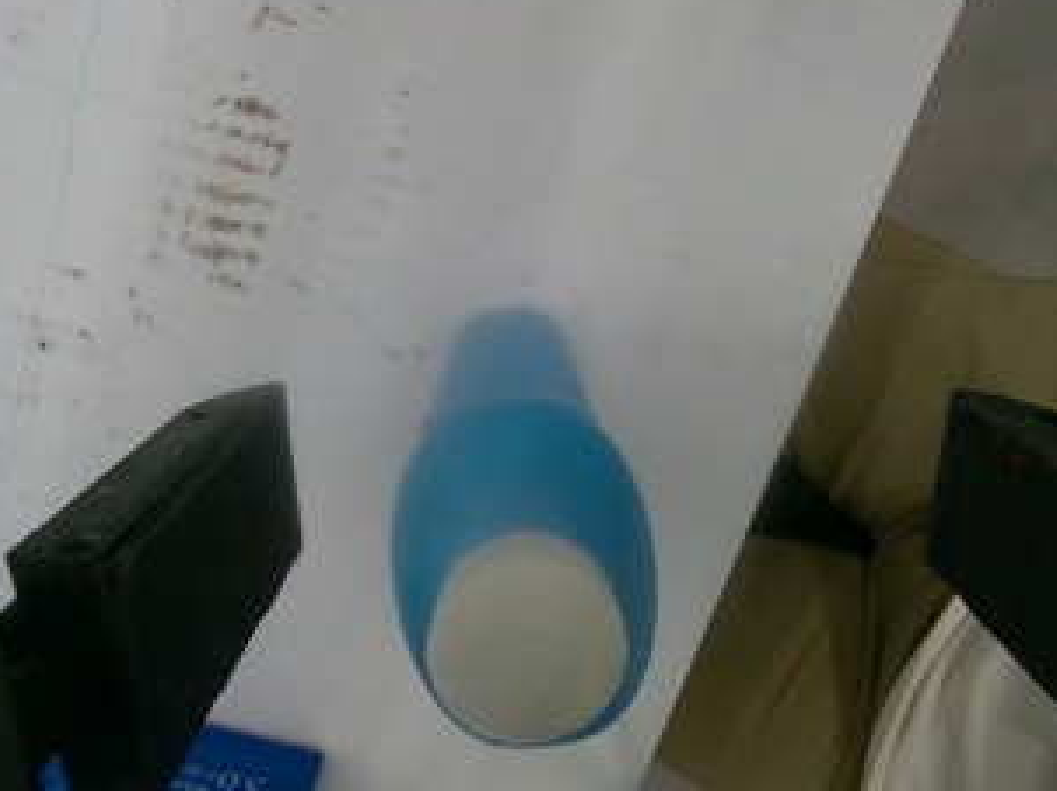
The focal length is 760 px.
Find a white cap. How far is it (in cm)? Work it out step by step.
Position in the image: (526, 638)
Edge pixels: (526, 533), (526, 743)
Apparent size = 743 − 533 = 210 px
Actual size ≈ 3.4 cm
Depth = focal length × actual size / apparent size = 760 × 3.4 / 210 = 12.3 cm
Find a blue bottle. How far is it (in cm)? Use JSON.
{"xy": [523, 547], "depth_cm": 12.3}
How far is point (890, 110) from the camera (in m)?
0.293
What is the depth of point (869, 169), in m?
0.296
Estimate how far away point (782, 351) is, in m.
0.307
